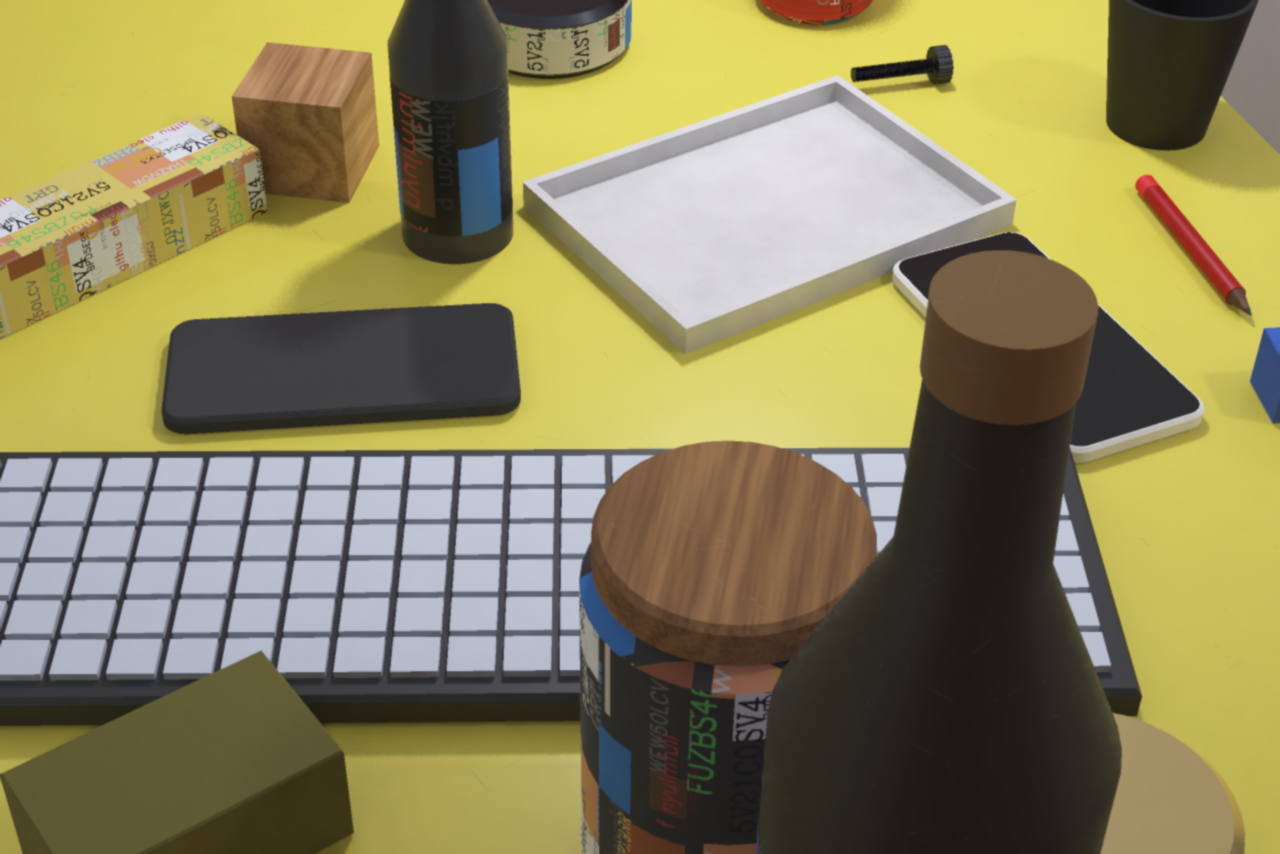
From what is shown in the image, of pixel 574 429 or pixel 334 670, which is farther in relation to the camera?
pixel 574 429

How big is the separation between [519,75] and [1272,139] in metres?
1.727

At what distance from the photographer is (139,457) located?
759 millimetres

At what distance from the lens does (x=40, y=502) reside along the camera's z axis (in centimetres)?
73.9

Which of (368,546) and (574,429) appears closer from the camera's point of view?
(368,546)

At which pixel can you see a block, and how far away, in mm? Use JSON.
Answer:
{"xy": [309, 119], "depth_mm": 895}

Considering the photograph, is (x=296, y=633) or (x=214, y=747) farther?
(x=296, y=633)

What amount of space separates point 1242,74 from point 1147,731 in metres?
1.950

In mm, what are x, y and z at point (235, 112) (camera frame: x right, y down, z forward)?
(-182, -142, 900)

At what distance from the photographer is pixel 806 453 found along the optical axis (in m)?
0.766

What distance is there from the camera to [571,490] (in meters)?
0.743

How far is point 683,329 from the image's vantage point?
0.829m

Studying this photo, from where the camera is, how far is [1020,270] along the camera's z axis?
14.30 inches

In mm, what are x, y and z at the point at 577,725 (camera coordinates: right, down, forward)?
(-21, 101, 677)

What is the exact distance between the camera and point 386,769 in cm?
66.1

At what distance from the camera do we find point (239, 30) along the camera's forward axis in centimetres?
104.4

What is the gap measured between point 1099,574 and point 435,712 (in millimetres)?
242

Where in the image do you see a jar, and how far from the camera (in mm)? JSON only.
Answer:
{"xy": [701, 635], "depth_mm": 512}

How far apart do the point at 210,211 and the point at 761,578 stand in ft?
1.468
